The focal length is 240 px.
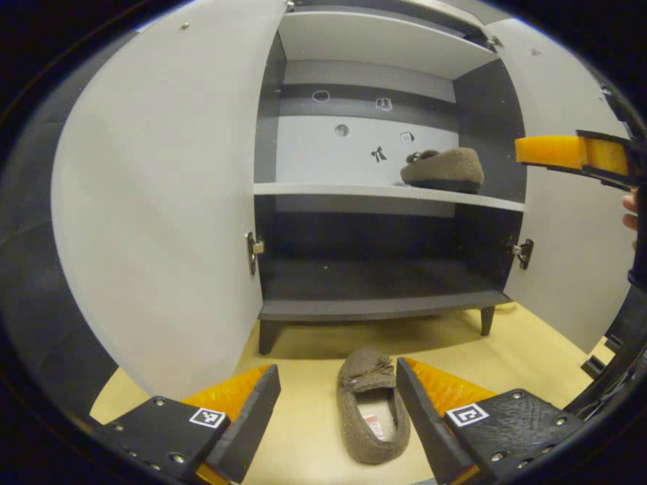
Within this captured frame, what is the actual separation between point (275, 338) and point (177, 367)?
0.315m

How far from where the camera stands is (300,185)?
0.947ft

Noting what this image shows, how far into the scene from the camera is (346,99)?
1.644ft

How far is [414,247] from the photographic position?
0.581 meters

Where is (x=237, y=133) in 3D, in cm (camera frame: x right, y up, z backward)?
(-10.3, 14.8, -23.3)

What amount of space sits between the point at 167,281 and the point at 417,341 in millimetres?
440

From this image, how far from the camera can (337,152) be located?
54.5 cm

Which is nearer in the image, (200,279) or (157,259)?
(157,259)

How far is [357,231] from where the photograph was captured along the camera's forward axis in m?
0.569

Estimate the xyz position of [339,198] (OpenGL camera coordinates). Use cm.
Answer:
(3.9, 12.3, -55.4)

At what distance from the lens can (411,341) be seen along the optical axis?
396mm

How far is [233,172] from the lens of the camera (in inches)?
9.36

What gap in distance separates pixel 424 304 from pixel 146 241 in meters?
0.367

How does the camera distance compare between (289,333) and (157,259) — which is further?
(289,333)

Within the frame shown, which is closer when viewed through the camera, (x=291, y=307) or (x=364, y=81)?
(x=291, y=307)

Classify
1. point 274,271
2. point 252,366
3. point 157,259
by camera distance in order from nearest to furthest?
point 157,259 → point 252,366 → point 274,271

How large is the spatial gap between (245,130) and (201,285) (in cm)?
22.3

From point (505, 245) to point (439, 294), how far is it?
0.196 metres

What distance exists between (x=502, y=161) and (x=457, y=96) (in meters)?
0.303

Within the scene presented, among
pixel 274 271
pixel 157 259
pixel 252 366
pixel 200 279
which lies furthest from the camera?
pixel 274 271

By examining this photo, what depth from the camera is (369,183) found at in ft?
1.818

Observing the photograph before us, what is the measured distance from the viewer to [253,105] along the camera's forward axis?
0.272 meters

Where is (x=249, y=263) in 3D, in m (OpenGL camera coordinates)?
(-0.098, -0.031, -0.292)
